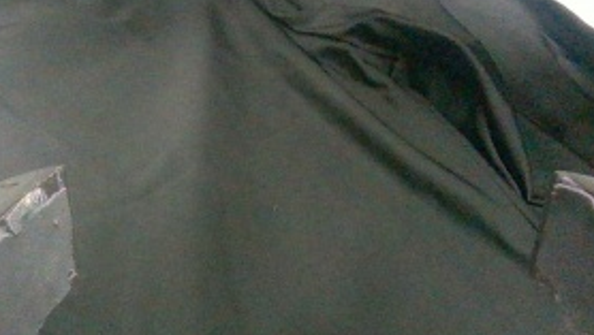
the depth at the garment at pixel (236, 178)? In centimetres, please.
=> Looks like 18.3 centimetres.
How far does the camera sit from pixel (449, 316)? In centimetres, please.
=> Its depth is about 16.7 centimetres.
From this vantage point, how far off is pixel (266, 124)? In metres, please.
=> Pixel (266, 124) sits about 0.203 metres away.
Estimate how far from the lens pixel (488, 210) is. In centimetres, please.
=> Somewhere near 19.6 centimetres.
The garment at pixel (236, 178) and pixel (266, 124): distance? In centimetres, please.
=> Straight line: 3.3 centimetres.
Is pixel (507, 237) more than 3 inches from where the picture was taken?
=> yep
